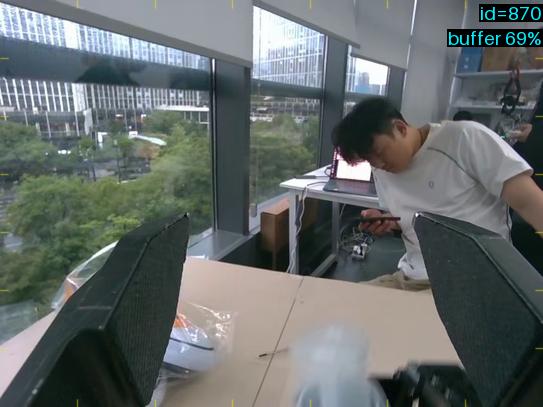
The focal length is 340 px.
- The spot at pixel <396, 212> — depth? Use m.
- 1.143 m
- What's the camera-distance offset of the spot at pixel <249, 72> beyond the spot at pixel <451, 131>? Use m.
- 0.488 m
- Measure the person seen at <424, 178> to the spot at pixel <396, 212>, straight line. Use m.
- 0.153 m
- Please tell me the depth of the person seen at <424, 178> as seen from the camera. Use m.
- 1.049 m
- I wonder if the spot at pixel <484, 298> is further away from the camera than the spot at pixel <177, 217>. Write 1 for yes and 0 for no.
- 0
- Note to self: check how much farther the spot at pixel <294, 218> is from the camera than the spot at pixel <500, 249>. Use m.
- 1.620 m
